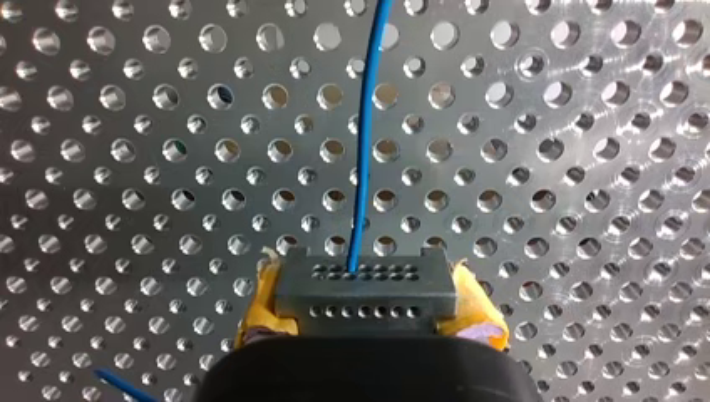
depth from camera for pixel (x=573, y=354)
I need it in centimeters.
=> Roughly 22.1 cm
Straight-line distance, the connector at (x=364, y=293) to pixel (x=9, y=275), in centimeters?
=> Roughly 18.0 cm
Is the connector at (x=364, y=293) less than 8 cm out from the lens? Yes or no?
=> No
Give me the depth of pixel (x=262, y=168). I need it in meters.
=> Roughly 0.194 m
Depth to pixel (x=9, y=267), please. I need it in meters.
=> Roughly 0.217 m
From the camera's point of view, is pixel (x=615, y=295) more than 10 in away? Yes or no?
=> No
